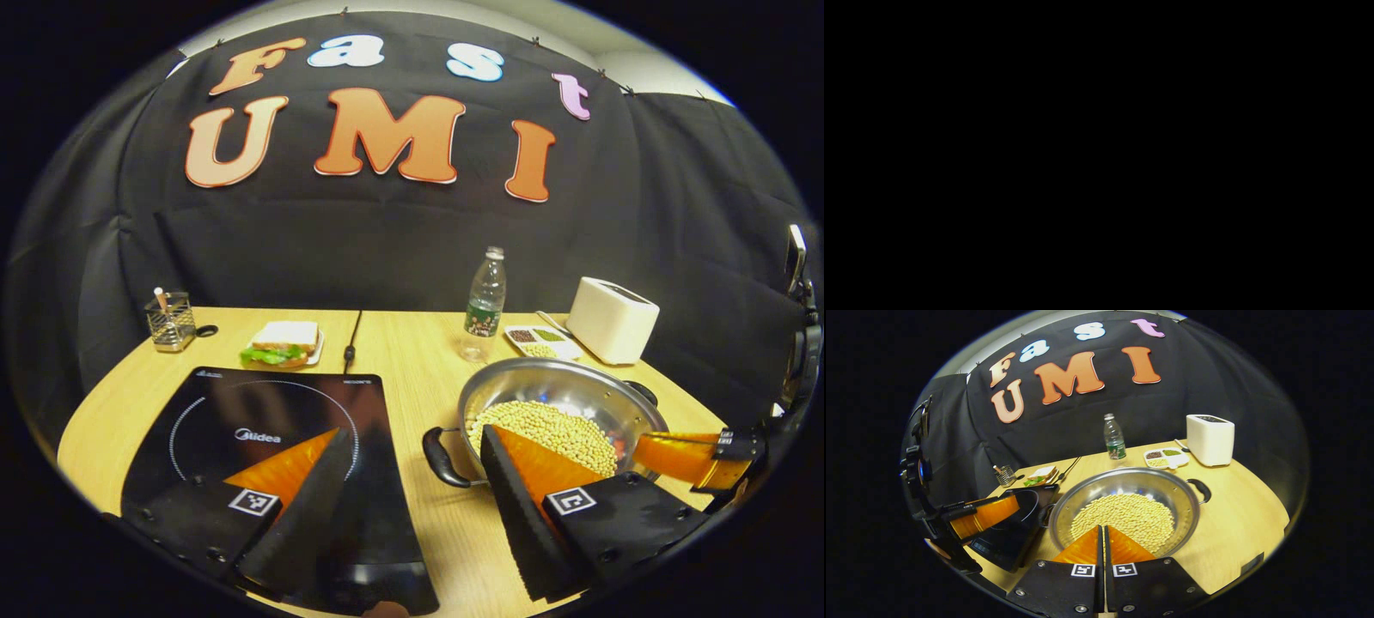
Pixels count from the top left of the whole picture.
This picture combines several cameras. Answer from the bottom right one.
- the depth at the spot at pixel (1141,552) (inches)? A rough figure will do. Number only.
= 3
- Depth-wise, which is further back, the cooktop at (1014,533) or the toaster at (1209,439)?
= toaster
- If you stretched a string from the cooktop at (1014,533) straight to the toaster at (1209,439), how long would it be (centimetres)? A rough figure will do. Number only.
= 56
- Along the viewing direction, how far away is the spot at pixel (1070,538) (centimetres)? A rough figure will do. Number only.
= 22
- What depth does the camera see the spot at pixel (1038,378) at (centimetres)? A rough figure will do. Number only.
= 54
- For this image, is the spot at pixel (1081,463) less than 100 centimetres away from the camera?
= Yes.
